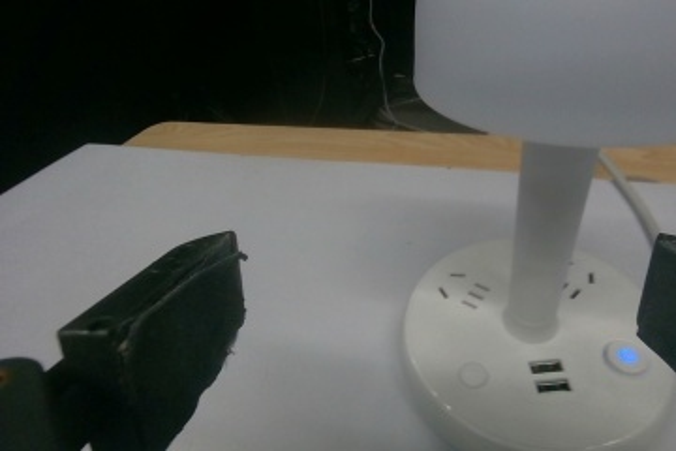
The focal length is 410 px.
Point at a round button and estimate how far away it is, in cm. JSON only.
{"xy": [626, 357], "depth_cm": 16.6}
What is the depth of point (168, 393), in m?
0.063
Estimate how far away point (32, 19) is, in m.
0.759
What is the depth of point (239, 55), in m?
1.269
